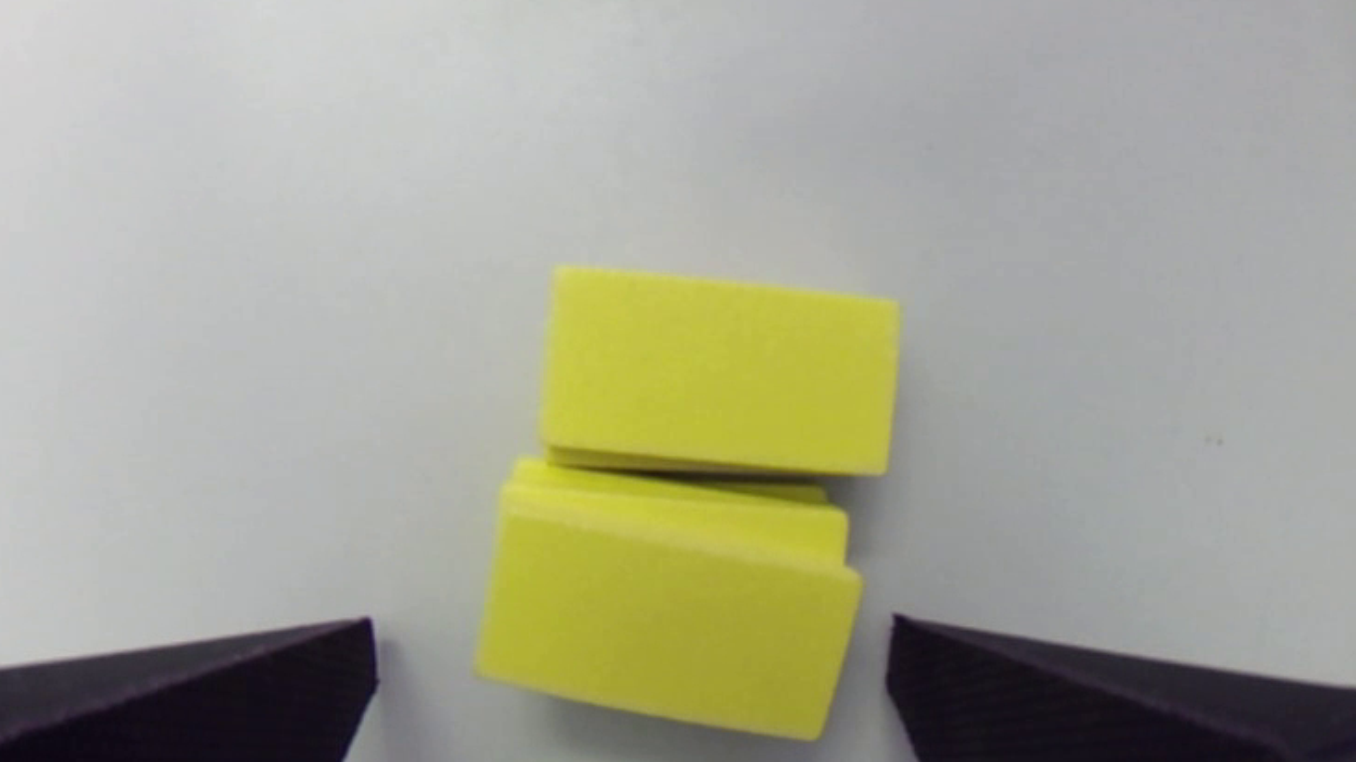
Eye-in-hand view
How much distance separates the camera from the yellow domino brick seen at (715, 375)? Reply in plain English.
The camera is separated from the yellow domino brick seen at (715, 375) by 9.8cm.

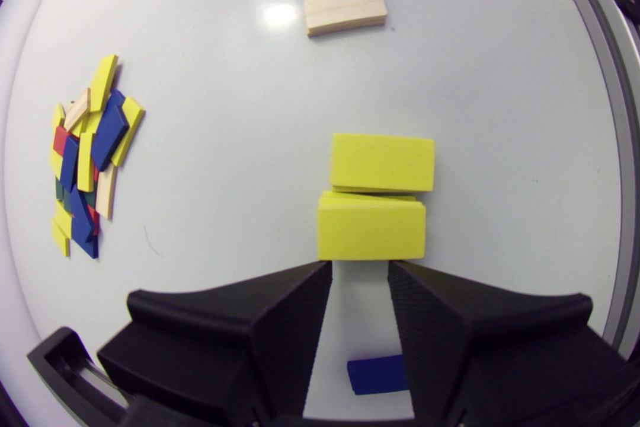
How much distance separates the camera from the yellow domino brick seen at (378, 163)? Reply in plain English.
The camera is separated from the yellow domino brick seen at (378, 163) by 10.6cm.

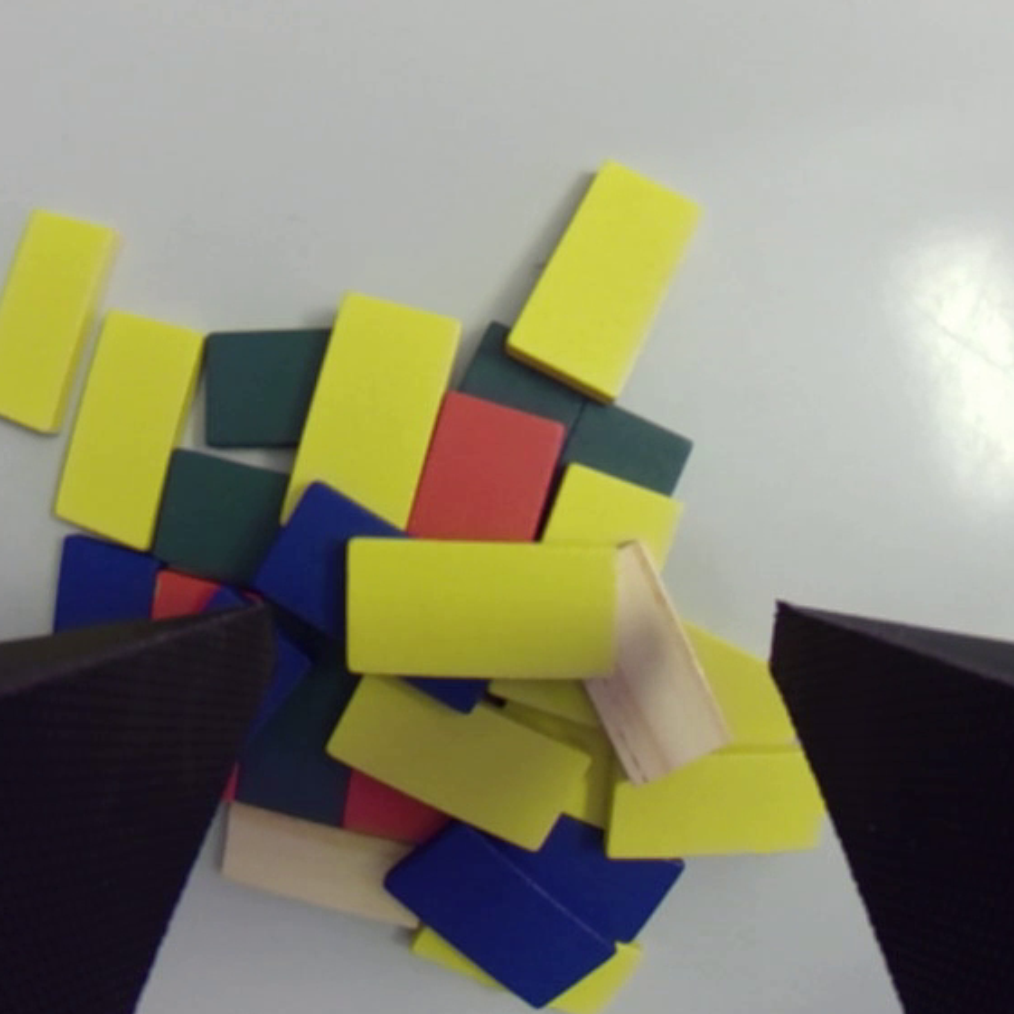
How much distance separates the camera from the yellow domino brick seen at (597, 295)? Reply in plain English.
The camera is separated from the yellow domino brick seen at (597, 295) by 14.0cm.

